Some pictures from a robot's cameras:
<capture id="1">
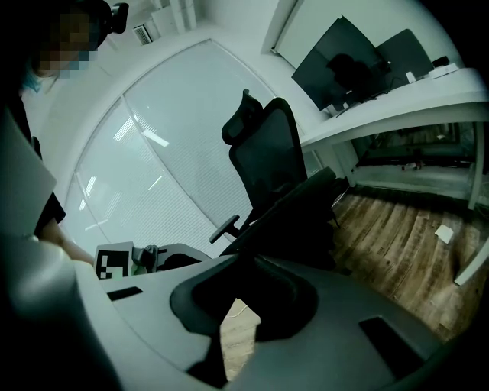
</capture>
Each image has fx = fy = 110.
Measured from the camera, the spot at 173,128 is 32.7 in away.
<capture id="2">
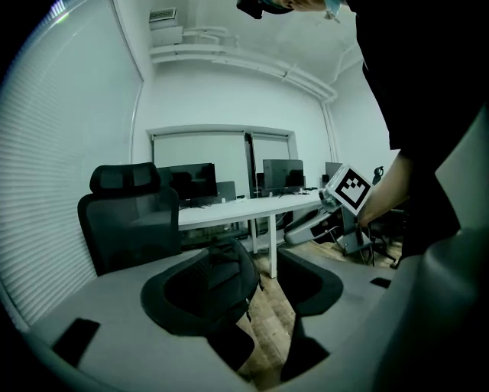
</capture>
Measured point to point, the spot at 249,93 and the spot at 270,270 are 98.4 in apart.
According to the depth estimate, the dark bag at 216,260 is 13.5 in from the camera.
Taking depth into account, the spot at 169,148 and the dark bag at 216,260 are 64.3 in apart.
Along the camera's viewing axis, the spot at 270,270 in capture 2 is 43.8 in out.
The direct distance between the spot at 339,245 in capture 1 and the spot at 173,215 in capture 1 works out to 54.9 in.
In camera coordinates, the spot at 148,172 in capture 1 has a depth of 33.1 in.
